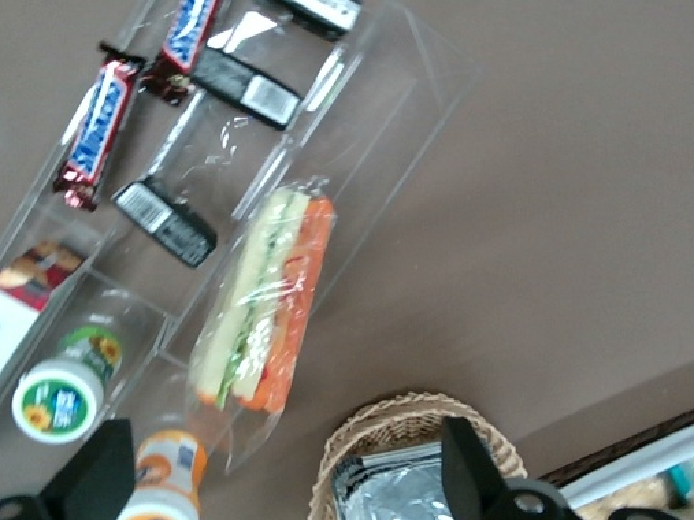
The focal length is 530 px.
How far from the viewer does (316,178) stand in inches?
19.78

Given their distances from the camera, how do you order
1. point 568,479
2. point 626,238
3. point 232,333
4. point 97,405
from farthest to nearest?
point 568,479
point 626,238
point 97,405
point 232,333

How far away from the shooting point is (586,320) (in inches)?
22.86

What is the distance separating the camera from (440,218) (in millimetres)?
530

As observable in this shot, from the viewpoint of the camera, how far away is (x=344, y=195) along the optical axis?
20.12 inches

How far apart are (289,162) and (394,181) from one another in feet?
0.34

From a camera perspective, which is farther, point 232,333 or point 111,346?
point 111,346

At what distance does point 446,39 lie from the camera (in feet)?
1.59

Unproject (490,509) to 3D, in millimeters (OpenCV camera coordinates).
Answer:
(26, 45, 98)

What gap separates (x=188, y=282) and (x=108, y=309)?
81mm

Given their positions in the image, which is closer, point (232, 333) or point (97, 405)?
point (232, 333)

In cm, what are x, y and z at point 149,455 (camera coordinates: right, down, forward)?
(-13.8, 13.6, 36.6)

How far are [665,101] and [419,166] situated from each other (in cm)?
25.6

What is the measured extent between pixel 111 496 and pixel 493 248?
47.4cm

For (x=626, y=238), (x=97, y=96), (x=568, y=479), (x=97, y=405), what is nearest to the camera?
(x=97, y=405)

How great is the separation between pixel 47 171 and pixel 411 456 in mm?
433

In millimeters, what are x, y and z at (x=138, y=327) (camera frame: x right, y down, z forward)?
(-203, 66, 508)

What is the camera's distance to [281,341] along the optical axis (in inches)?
11.86

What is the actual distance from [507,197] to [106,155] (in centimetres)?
37.8

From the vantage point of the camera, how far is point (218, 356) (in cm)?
28.1

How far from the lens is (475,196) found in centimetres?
52.9

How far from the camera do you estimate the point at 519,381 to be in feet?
1.93
